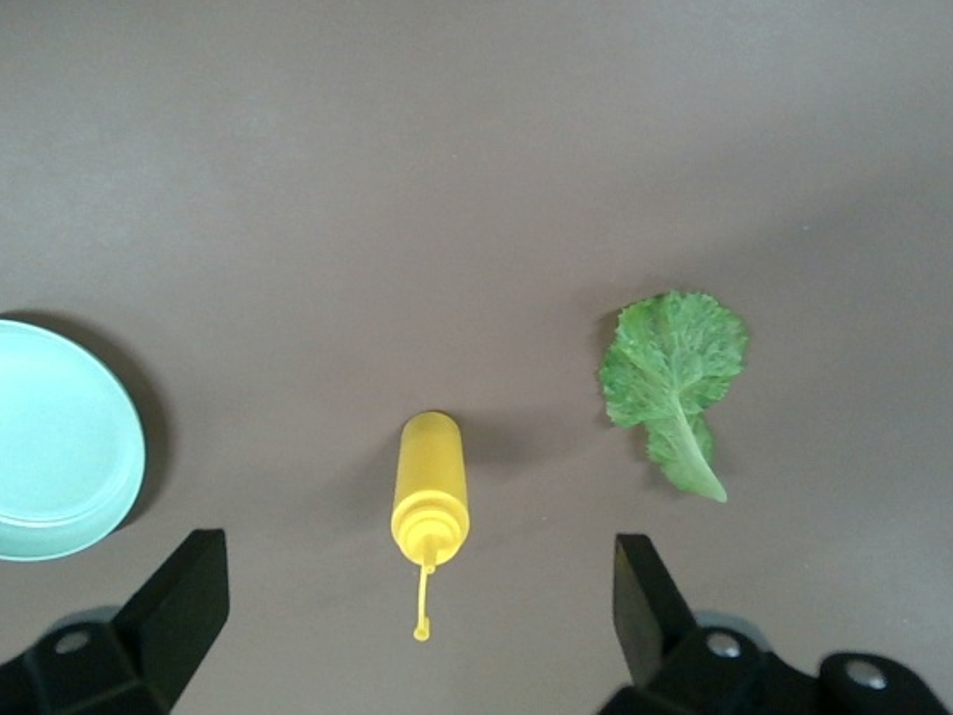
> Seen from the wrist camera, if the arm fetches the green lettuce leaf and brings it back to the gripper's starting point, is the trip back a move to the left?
yes
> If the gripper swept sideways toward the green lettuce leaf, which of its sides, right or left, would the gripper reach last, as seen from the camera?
right
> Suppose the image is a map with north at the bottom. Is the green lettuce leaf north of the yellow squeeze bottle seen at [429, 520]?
no
